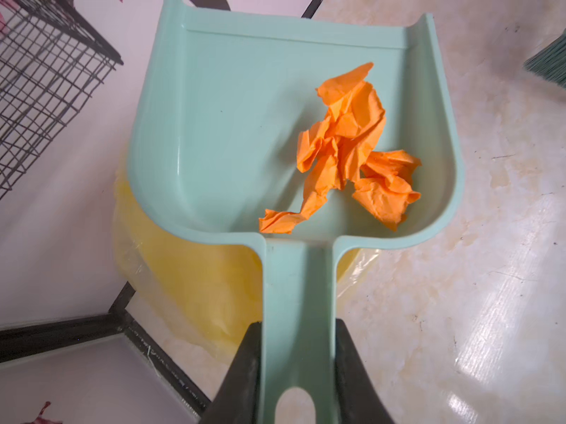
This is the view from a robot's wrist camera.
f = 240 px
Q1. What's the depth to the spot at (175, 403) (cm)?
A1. 46.7 centimeters.

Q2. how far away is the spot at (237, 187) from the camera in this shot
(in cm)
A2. 12.9 centimeters.

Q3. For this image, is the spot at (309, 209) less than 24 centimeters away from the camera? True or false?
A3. True.

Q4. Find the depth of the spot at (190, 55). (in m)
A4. 0.133 meters.

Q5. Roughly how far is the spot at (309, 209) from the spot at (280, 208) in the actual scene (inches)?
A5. 0.7 inches.

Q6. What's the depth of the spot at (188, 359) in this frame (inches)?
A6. 17.8 inches.

